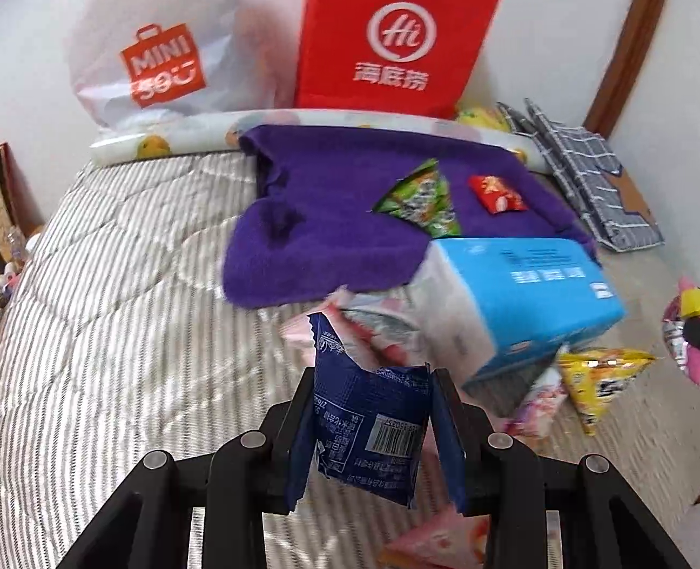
From where the picture was taken, pixel <651, 315> is about 28.9 cm away.
From the camera's viewpoint, the closer of pixel <514, 133> and pixel <609, 356> is pixel <609, 356>.
Of pixel <491, 55> and pixel <407, 27>, the one with the larger depth is pixel <491, 55>.
Seen from the camera, pixel <411, 231> lies at a depth of 28.7 cm.
